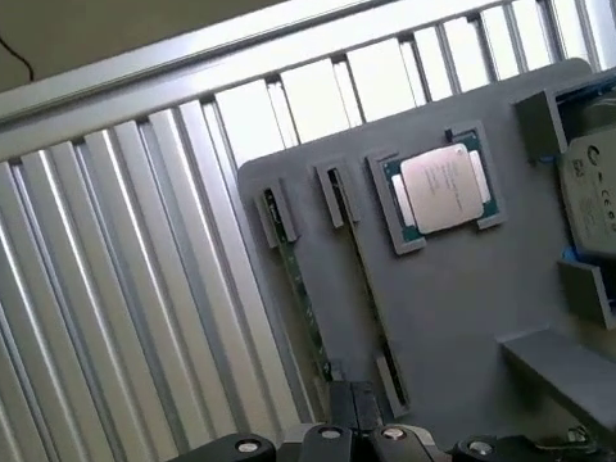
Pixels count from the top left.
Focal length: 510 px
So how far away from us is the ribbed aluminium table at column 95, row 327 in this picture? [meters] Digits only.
0.305
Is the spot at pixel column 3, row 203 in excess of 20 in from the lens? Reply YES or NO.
NO.
